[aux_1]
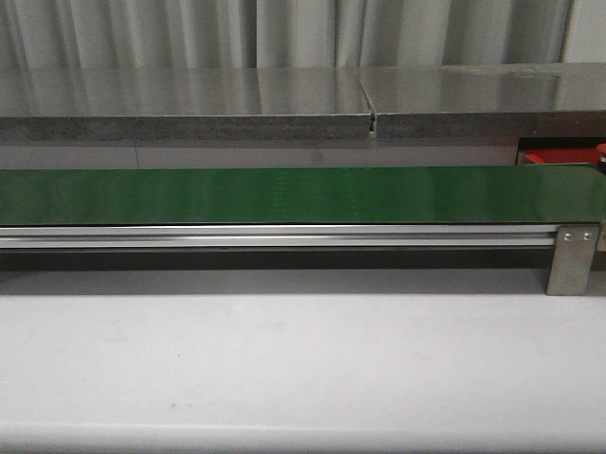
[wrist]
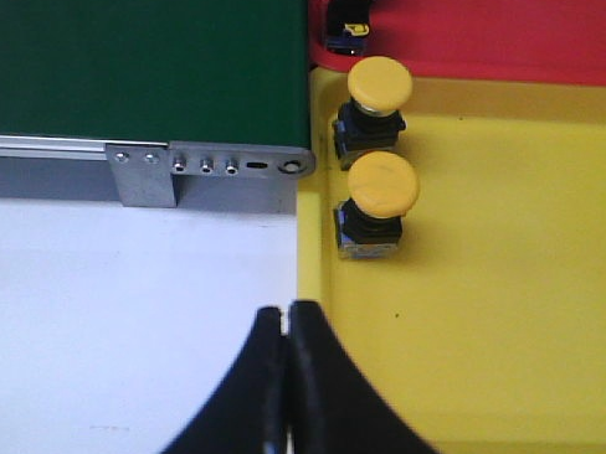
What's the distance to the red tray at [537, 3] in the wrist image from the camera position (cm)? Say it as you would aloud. Forty-nine centimetres
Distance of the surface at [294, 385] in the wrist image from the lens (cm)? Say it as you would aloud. Nine centimetres
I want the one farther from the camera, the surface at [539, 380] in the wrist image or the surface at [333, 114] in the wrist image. The surface at [333, 114] in the wrist image
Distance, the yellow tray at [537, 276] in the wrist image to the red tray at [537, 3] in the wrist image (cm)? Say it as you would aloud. Twenty-four centimetres
